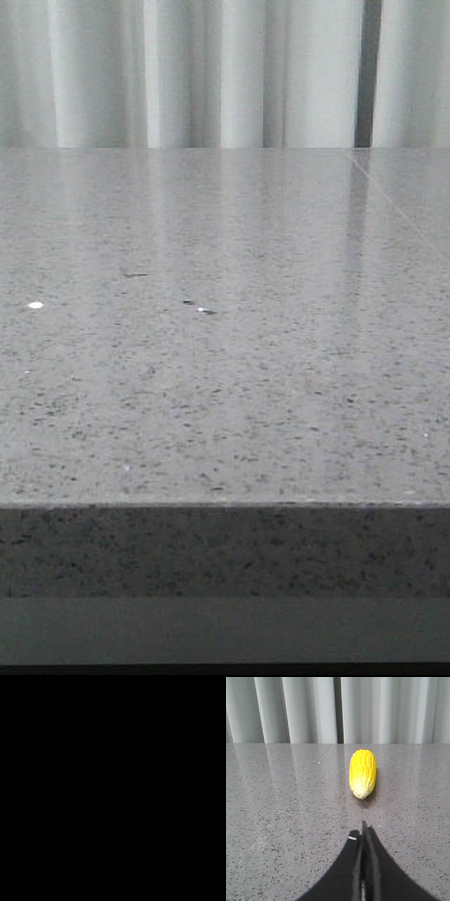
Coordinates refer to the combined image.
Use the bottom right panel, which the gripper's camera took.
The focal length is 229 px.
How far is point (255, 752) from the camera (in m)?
0.643
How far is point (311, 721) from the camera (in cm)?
74.8
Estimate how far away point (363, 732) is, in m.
0.724
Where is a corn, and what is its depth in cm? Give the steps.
Position in the image: (363, 772)
Endpoints: (349, 773), (377, 775)
Size in pixels = √((377 - 349)² + (775 - 773)²) = 28 px
Real size ≈ 4.7 cm
Distance from the camera = focal length · real size / size in pixels = 229 · 4.7 / 28 = 38.4 cm
